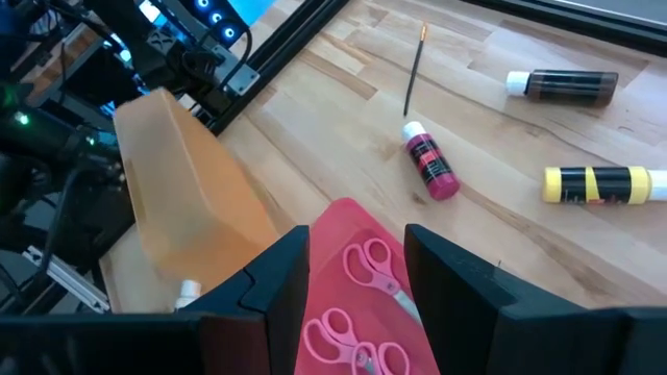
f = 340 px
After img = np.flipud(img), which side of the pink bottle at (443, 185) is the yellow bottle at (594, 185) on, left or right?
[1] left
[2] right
2
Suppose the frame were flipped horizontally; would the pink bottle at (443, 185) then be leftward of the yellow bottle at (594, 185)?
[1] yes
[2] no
2
